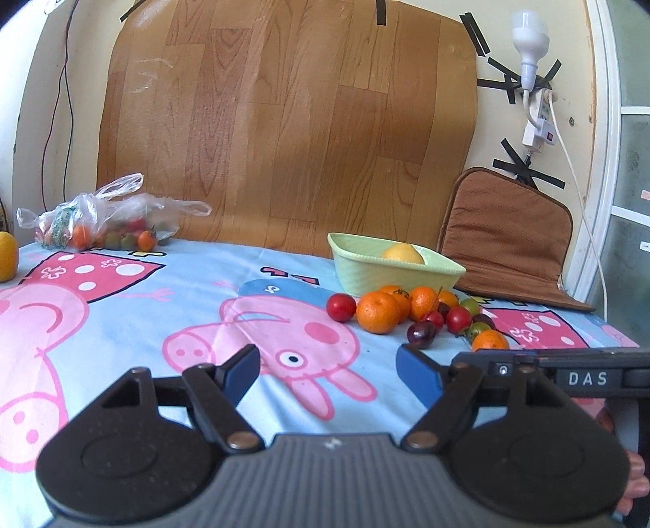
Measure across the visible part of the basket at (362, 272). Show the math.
Physical size ≈ 15.5 cm
Edges: (334, 262), (456, 281)
Size in pixels = √((456 − 334)² + (281 − 262)²) = 123 px
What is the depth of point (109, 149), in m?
0.464
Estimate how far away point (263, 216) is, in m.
0.547
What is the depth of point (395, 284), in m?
0.349
